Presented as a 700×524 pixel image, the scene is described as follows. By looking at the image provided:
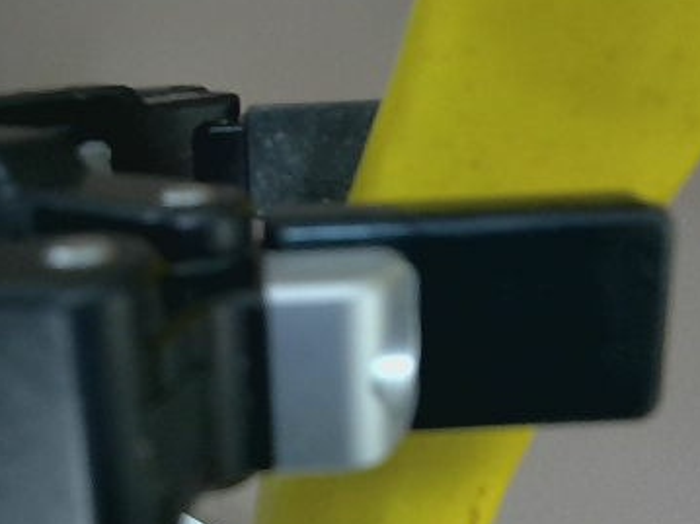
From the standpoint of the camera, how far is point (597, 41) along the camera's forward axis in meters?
0.105

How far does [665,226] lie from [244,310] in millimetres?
52

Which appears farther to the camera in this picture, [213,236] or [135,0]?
[135,0]

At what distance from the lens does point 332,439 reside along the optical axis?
84 mm

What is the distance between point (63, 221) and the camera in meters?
0.088

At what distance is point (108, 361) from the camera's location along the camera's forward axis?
6.5 centimetres

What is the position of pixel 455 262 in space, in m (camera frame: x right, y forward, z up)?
(0.011, 0.095, 0.000)

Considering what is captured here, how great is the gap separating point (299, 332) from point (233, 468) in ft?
0.046

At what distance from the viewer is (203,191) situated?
0.085 meters

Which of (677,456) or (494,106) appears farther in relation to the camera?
(677,456)

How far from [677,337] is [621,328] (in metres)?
0.274

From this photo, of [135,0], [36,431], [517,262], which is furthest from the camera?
[135,0]

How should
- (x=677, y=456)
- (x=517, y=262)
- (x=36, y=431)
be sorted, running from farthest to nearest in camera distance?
(x=677, y=456) → (x=517, y=262) → (x=36, y=431)

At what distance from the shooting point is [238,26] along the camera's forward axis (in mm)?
391

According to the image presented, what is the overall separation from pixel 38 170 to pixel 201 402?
33 mm

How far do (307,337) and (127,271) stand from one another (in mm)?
20

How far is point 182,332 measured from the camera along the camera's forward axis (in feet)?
0.243

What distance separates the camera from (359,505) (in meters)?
0.109

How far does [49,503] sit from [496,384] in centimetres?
4.9

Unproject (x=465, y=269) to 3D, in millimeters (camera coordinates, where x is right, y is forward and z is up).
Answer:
(12, 95, -1)

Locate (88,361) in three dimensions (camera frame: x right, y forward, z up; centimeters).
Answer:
(-1.9, 6.4, -0.7)

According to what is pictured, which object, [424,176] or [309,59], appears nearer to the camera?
[424,176]

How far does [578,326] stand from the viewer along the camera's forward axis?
94 mm
